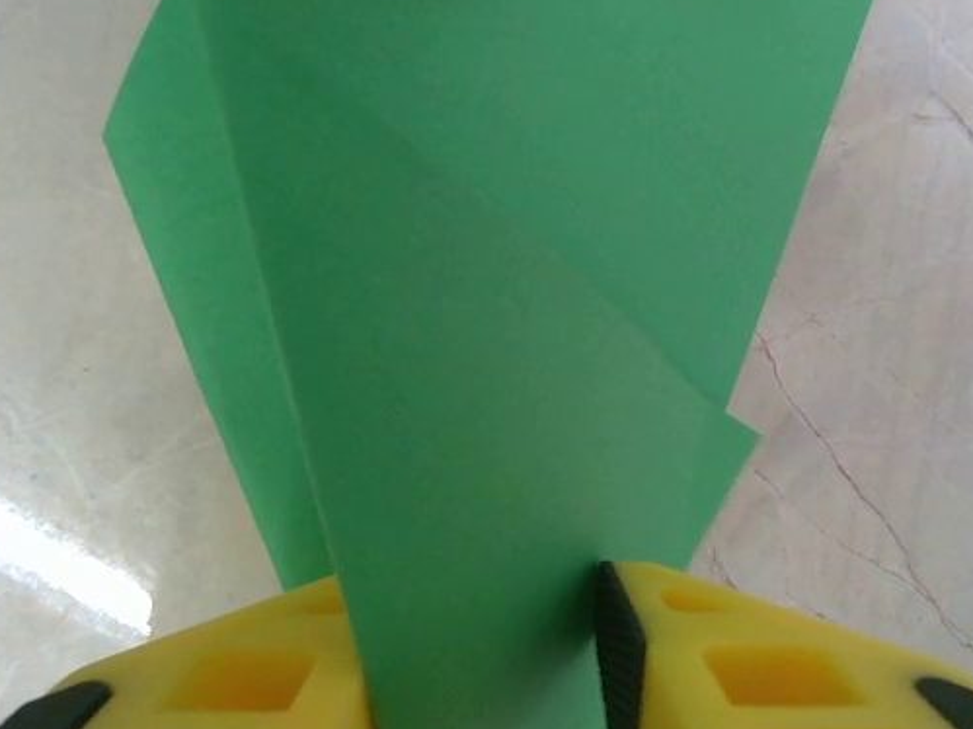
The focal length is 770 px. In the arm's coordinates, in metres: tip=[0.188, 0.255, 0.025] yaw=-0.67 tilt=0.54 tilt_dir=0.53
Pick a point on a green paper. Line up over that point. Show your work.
Green paper: pixel (463, 156)
Where the gripper would land: (508, 603)
Gap right in the image ≈ -0.004 m
Gap up in the image ≈ 0.057 m
Image right, in the arm's axes = (cos(yaw), sin(yaw)) = (cos(-0.67), sin(-0.67)) = (0.784, -0.621)
Image up, in the arm's axes = (-sin(yaw), cos(yaw)) = (0.621, 0.784)
Move = gap right × image right + gap up × image up = -0.004 × (0.784, -0.621) + 0.057 × (0.621, 0.784) = (0.032, 0.047) m
New position = tip + move = (0.188, 0.255) + (0.032, 0.047) = (0.220, 0.302) m
Length of the move = √(0.032² + 0.047²) = 0.057 m
Lined up before the move (within 0.02 m)? 0.057 ≥ 0.02, so no
